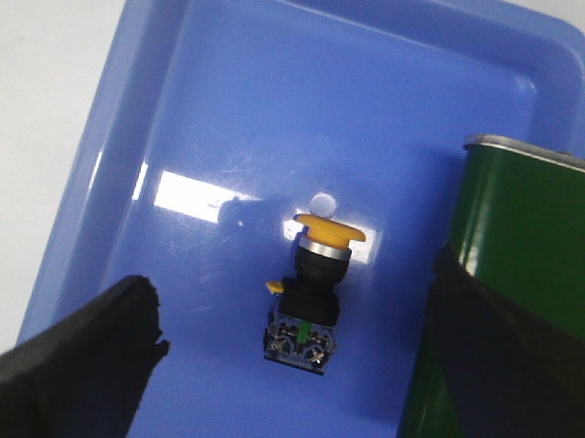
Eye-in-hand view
1. I want to know how far the surface at <286, 27> is from the camera. Measure in centimeters.
27.2 centimeters
2. How far does the surface at <107, 191> sit from the surface at <116, 82>? Measure in centimeters.
5.7 centimeters
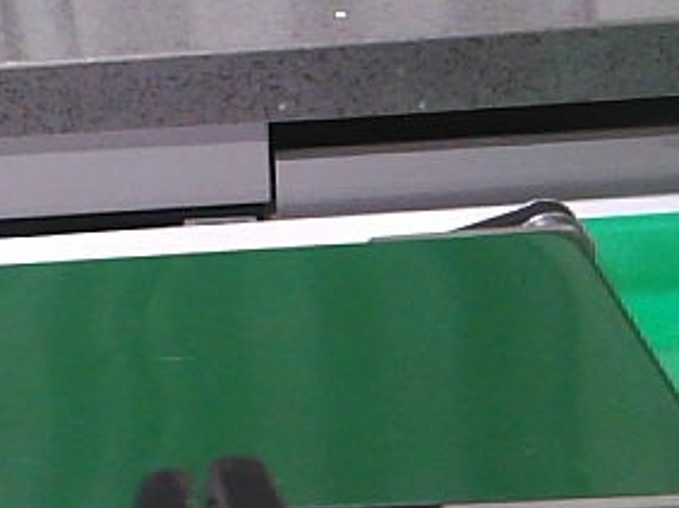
3. I want to know how far the surface at <171, 410> is from the camera. Measure in centimeters.
34.5 centimeters
4. How far does the surface at <341, 204> sit from the surface at <507, 128>? Measure in centimeters.
9.4 centimeters
